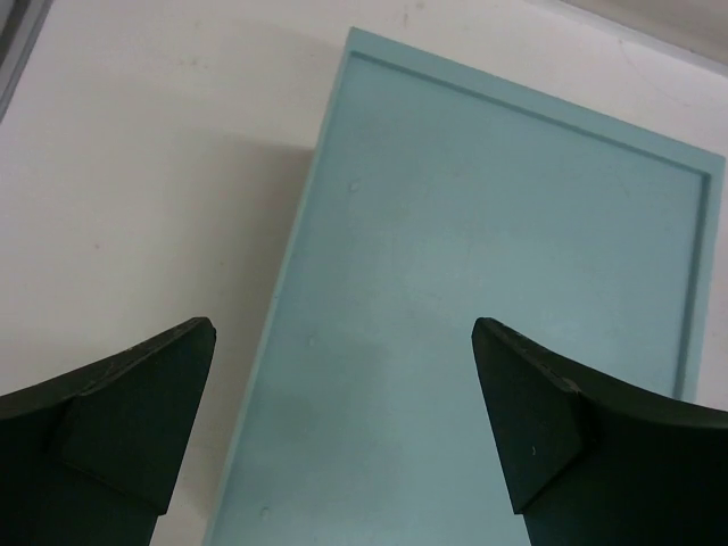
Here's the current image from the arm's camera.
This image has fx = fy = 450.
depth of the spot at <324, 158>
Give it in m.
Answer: 0.223
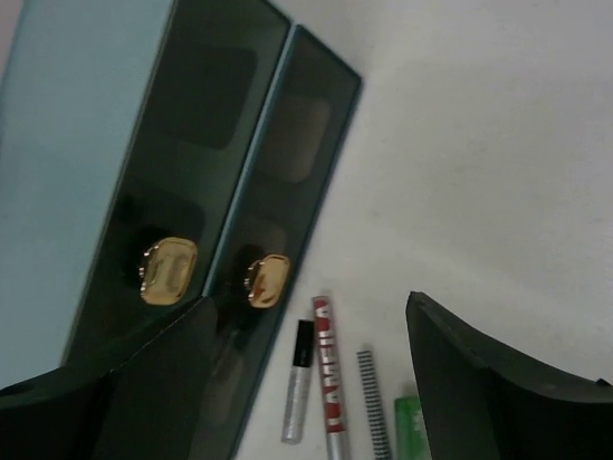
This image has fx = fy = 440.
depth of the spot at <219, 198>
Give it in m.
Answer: 0.273
